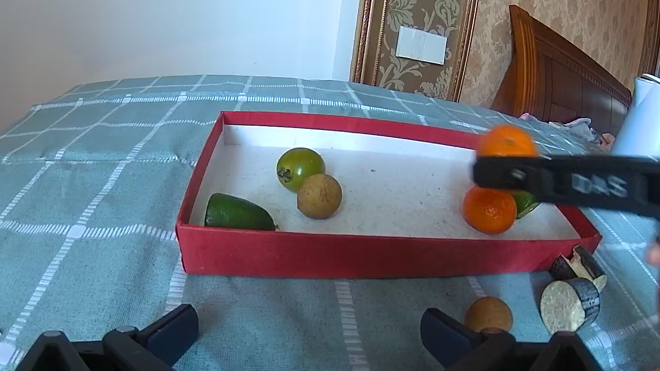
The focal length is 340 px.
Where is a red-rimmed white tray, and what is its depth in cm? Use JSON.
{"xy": [403, 177], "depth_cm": 29.7}
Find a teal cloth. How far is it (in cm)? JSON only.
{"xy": [67, 205], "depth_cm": 21.1}
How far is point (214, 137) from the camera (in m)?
0.264
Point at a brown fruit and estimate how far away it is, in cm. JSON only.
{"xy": [320, 193], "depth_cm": 21.3}
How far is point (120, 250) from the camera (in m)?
0.183
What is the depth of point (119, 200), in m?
0.224
